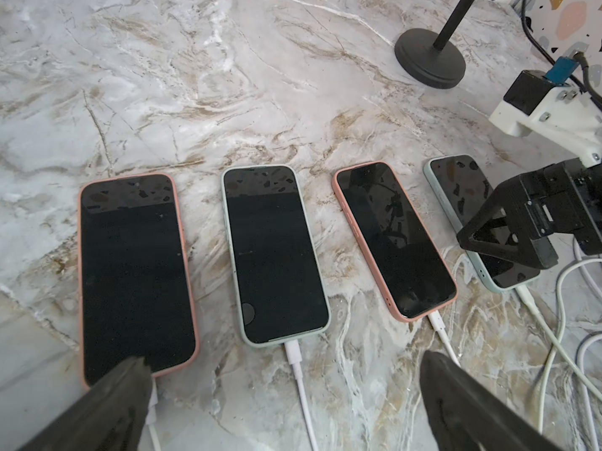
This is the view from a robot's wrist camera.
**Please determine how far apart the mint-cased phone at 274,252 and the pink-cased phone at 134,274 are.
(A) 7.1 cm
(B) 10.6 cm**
B

